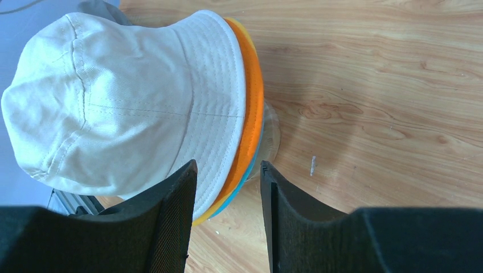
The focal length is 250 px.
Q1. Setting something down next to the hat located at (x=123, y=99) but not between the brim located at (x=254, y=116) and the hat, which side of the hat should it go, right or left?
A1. left

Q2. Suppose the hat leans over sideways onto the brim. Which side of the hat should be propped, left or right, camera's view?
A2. right

